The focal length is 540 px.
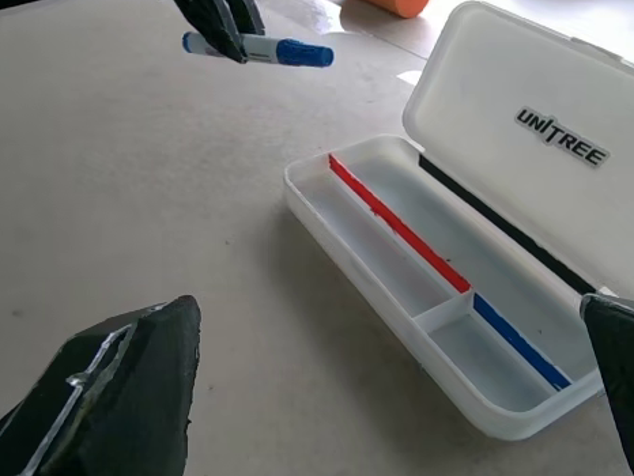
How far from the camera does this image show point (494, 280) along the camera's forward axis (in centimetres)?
26.3

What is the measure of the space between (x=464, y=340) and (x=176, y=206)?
0.189m

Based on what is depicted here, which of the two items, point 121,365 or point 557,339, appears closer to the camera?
point 121,365

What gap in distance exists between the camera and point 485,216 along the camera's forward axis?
29.3 cm

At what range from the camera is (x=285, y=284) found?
27.4 centimetres

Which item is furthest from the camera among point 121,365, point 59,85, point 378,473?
point 59,85

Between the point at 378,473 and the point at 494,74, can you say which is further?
the point at 494,74

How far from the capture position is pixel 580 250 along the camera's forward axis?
24.9cm

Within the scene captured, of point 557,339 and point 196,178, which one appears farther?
point 196,178

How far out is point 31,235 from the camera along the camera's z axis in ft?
1.040

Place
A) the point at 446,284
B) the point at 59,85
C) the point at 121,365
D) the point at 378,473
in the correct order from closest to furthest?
the point at 121,365 → the point at 378,473 → the point at 446,284 → the point at 59,85

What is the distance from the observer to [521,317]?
245 mm

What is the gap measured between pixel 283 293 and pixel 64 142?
0.224 m

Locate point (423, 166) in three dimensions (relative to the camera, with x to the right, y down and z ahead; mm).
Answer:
(65, -43, 325)

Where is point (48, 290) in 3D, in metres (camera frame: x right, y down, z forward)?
(-0.143, 0.028, 0.285)

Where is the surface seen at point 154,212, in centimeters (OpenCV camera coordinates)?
(-9.8, -1.5, 32.5)

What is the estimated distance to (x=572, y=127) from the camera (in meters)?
0.254

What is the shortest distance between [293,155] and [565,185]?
0.565 ft

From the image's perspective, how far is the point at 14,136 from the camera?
398 mm

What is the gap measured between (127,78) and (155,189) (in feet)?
0.536

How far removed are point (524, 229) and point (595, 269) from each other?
0.042 m

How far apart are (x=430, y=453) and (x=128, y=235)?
0.205m

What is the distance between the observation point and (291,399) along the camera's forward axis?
0.227 meters
